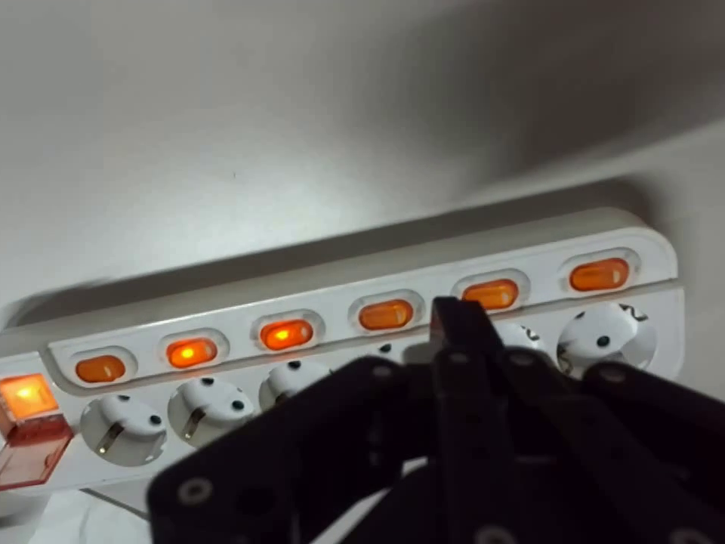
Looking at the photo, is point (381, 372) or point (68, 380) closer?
point (381, 372)

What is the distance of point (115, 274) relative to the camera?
0.261m

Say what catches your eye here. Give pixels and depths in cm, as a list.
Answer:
- lit main switch (26,397): 24.7 cm

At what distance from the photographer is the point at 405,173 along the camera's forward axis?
0.239 meters

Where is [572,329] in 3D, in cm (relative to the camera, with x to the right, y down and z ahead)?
(8.9, 2.4, 23.5)

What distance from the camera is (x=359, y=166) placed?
0.238m

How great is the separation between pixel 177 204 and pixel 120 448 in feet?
0.389

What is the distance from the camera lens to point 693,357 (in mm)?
271

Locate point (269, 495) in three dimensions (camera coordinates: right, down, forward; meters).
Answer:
(-0.015, 0.035, 0.087)

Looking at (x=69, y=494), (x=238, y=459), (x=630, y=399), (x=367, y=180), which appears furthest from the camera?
(x=69, y=494)

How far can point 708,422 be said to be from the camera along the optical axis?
0.343 feet

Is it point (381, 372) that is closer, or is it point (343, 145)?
point (381, 372)

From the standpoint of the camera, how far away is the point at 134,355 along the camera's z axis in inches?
9.34

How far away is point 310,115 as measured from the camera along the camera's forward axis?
0.230 m

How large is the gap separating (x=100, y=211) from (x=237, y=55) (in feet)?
0.310

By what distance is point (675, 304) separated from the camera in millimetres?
216

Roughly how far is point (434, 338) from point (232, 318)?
100mm
